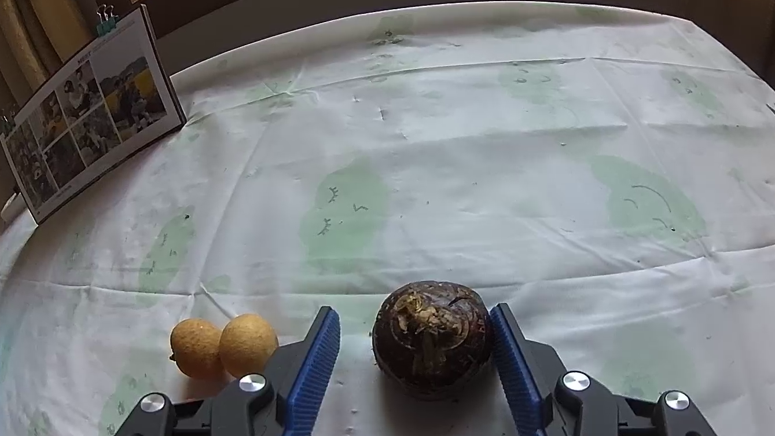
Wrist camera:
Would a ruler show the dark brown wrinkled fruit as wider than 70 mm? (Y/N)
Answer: N
